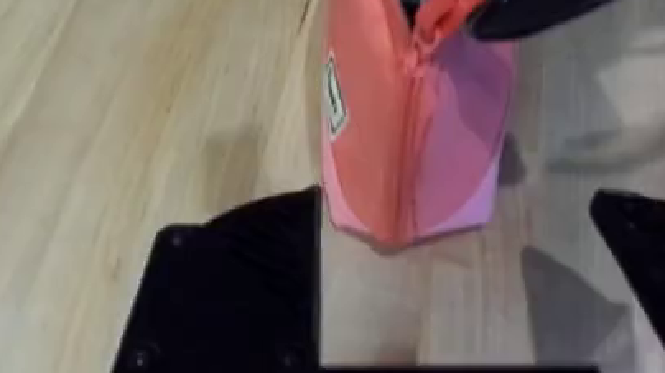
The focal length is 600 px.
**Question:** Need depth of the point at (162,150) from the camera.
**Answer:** Roughly 31.3 centimetres.

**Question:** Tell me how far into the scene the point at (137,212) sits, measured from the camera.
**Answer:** Roughly 30.0 centimetres.

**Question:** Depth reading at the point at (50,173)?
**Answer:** Roughly 31.0 centimetres.

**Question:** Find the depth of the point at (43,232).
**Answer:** Roughly 29.8 centimetres.

